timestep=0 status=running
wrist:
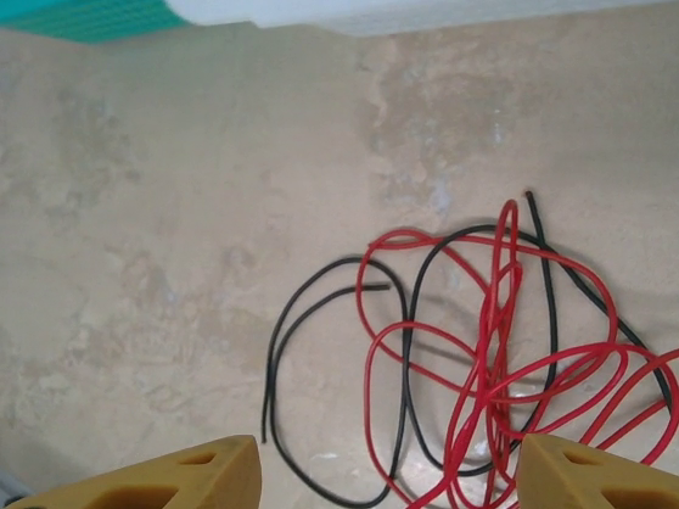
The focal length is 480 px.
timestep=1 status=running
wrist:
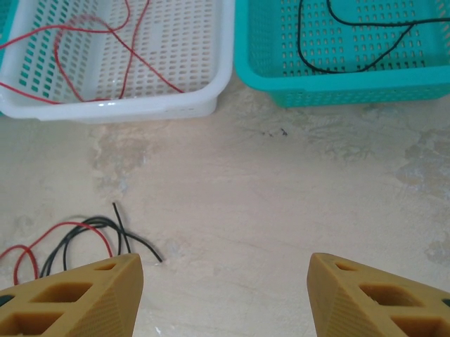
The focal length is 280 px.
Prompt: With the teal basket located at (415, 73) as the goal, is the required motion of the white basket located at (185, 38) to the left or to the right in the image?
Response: Right

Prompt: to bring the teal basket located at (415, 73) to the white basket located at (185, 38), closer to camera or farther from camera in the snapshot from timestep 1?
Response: Farther

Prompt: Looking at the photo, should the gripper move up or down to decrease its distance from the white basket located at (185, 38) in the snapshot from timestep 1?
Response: Up

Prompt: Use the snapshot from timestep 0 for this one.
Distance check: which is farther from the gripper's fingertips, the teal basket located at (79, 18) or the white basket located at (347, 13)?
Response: The teal basket

